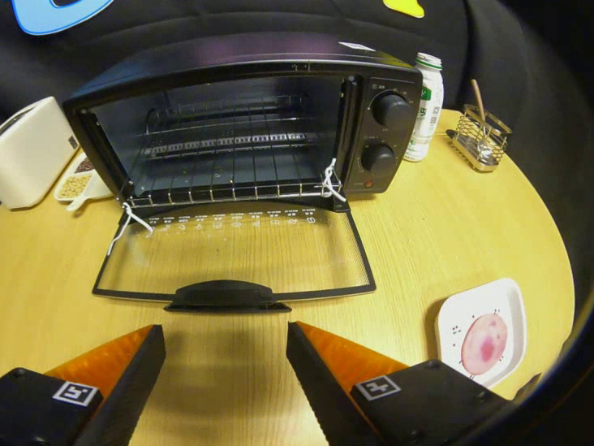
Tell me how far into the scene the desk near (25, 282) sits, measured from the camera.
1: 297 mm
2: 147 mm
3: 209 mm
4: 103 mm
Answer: 3: 209 mm
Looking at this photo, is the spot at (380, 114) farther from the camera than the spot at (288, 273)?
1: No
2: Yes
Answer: 1: No
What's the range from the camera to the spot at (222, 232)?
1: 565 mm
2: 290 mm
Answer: 2: 290 mm
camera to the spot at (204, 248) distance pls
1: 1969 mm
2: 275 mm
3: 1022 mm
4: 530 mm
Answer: 2: 275 mm
